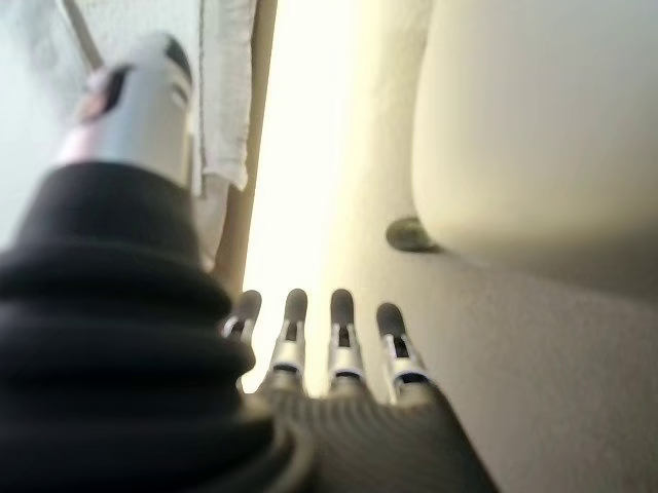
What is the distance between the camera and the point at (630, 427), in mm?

roughly 566 millimetres

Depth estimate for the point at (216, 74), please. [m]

roughly 0.482 metres

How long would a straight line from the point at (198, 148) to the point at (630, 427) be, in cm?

roughly 85.7 centimetres

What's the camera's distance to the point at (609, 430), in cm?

roughly 57.5 centimetres

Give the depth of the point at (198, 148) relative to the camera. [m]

roughly 0.467 metres

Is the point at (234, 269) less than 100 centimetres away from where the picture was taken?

yes

